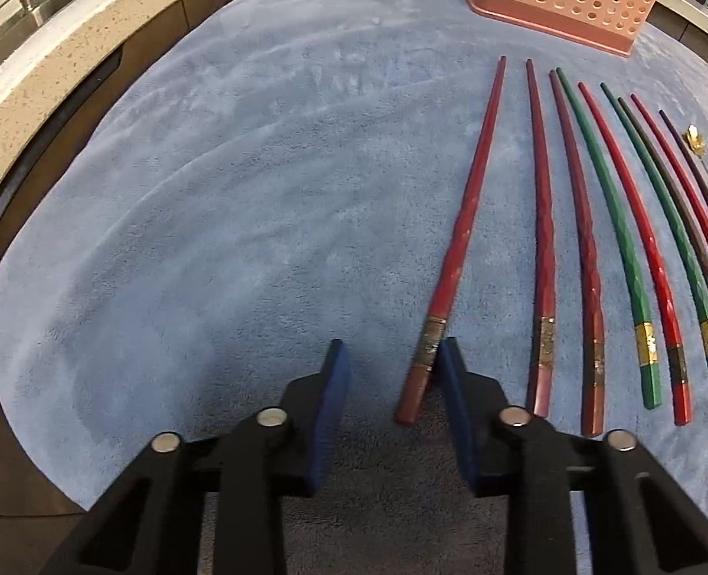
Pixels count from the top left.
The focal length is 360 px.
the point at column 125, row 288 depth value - 13.7cm
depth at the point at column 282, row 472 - 6.8cm
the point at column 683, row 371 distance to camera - 11.6cm
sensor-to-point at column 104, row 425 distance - 11.5cm
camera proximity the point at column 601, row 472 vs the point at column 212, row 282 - The point at column 601, row 472
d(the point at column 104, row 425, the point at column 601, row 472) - 16.6cm
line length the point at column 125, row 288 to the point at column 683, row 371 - 25.8cm
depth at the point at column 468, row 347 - 13.0cm
